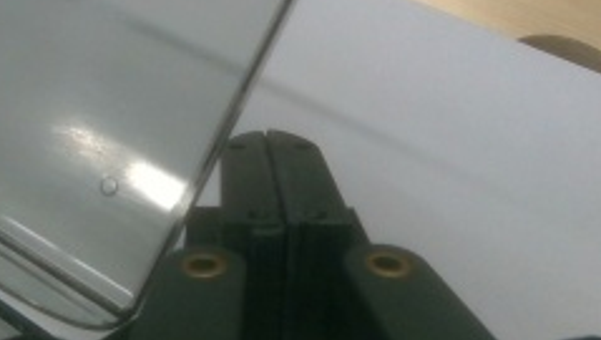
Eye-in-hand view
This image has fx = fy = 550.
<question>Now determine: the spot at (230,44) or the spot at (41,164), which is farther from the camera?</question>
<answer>spot at (230,44)</answer>
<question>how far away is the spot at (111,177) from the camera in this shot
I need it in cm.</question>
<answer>14.4</answer>
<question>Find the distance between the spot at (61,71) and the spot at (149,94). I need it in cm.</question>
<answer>3.0</answer>
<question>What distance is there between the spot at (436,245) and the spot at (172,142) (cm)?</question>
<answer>7.7</answer>
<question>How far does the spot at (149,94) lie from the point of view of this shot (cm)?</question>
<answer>16.3</answer>
